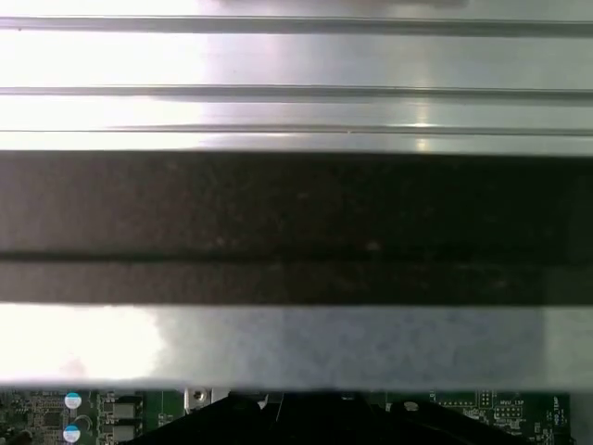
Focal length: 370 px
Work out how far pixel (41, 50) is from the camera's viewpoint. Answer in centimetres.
20.3 centimetres.

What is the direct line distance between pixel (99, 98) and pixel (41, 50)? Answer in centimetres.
4.2 centimetres.

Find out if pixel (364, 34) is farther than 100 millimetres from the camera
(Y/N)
Y.

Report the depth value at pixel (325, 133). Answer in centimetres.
20.7 centimetres.

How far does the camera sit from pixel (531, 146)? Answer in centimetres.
20.8 centimetres.

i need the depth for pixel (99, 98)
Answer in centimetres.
20.5 centimetres.

